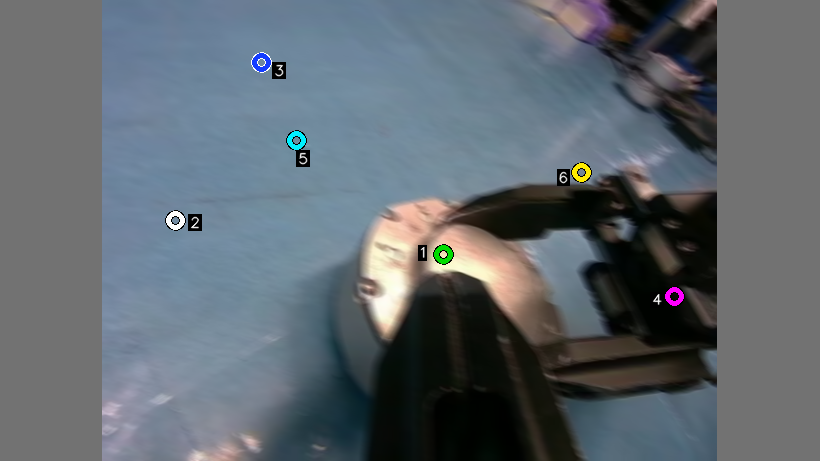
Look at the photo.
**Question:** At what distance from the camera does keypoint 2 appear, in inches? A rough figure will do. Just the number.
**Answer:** 6

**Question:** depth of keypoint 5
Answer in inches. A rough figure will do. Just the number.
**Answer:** 8

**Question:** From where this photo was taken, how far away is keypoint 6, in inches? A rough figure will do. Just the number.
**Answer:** 15

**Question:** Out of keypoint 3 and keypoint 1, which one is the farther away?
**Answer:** keypoint 3

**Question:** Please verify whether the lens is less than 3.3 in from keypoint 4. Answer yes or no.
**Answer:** no

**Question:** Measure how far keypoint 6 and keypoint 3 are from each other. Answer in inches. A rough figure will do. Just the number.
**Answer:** 12

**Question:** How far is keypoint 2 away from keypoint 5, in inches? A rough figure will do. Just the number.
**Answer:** 3

